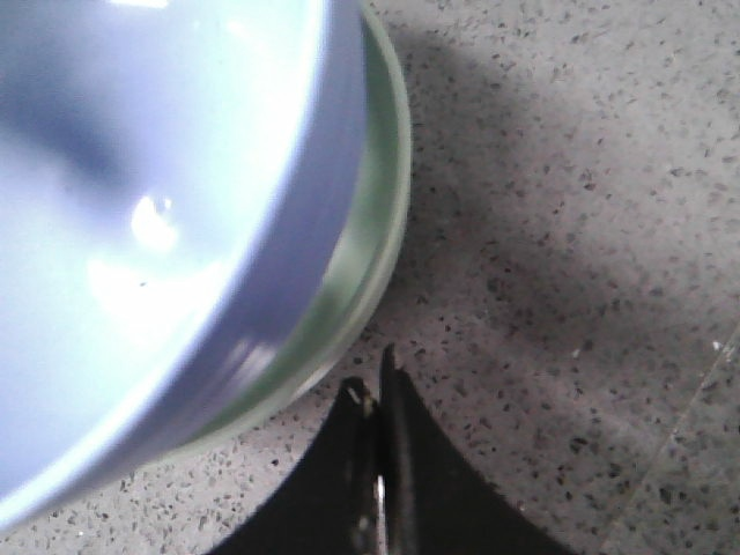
(1) Range to the spot at pixel (702, 46)? Roughly is fine.
Solution: About 6 inches.
(2) Taking depth into account, what's the distance between the spot at pixel (702, 46) and the spot at pixel (404, 113)? Roughly is fine.
Solution: About 3 inches.
(3) Could you check which is nearer to the camera, the spot at pixel (82, 254) or the spot at pixel (509, 28)?
Solution: The spot at pixel (82, 254).
(4) Quick one: depth of the spot at pixel (539, 442)? Roughly is fine.
Solution: About 6 inches.
(5) Of the spot at pixel (253, 121) and the spot at pixel (424, 128), which one is farther from the camera?
Solution: The spot at pixel (424, 128).
(6) depth from camera for the spot at pixel (404, 113)
Roughly is fine.
Solution: About 6 inches.
